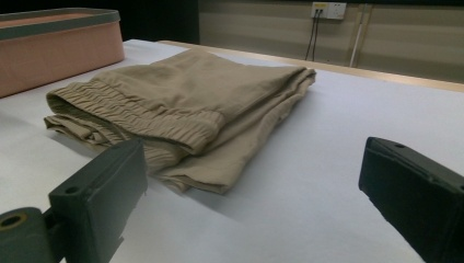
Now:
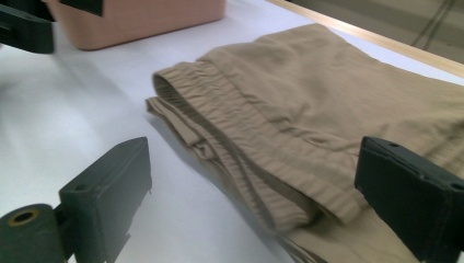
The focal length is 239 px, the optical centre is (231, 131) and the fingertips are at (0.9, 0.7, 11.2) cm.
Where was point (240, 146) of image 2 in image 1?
[120, 124]
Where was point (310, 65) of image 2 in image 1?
[188, 74]
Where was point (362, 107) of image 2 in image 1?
[224, 90]
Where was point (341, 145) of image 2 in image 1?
[198, 109]
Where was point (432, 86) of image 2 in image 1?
[276, 70]
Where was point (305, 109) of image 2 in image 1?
[179, 98]
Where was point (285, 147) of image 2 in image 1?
[157, 120]
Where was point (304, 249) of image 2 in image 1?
[172, 176]
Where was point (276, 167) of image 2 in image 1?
[146, 130]
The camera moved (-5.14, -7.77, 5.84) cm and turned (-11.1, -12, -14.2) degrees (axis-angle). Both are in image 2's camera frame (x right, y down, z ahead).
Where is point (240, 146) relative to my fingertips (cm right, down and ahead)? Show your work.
Same point in image 1: (120, 124)
Lens distortion: small
Without the rotation = (120, 124) rotated by (11.1, 12, 14.2) degrees = (184, 59)
Parallax in y = 59 − 146 = -87 px
Pixels from centre = 59 − 131 = -72 px
Depth = (focal length × move down − pixels from centre × move ahead) / parallax = (239 × (-7.77) − (-72) × 5.84) / (-87) = (-1857.03 − (-420.48)) / (-87) = -1436.55 / (-87) = 16.5 cm
Right of the camera = (x − centre x) × depth / focal length = (240 − 231) × 16.5 / 239 = 0.6 cm
Down from the camera = (y − centre y) × depth / focal length = (146 − 131) × 16.5 / 239 = 1.0 cm
Offset = (right, down, depth) − fingertips = (0.6, 1.0, 16.5) − (0.9, 0.7, 11.2) = (-0.3, 0.3, 5.3) cm
Would the fingertips close on that exact spot? no
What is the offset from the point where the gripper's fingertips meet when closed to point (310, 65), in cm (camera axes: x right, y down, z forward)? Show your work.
Same point in image 1: (188, 74)
Lens distortion: small
Without the rotation = (188, 74) rotated by (11.1, 12, 14.2) degrees = (259, 20)
Parallax in x = 259 − 310 = -51 px
Pixels from centre = 259 − 231 = 28 px
Depth = (focal length × move right − pixels from centre × move ahead) / parallax = (239 × (-5.14) − 28 × 5.84) / (-51) = (-1228.46 − 163.52) / (-51) = -1391.98 / (-51) = 27.3 cm
Right of the camera = (x − centre x) × depth / focal length = (310 − 231) × 27.3 / 239 = 9.0 cm
Down from the camera = (y − centre y) × depth / focal length = (65 − 131) × 27.3 / 239 = -7.5 cm
Offset = (right, down, depth) − fingertips = (9.0, -7.5, 27.3) − (0.9, 0.7, 11.2) = (8.1, -8.2, 16.1) cm
Would the fingertips close on that exact spot? no
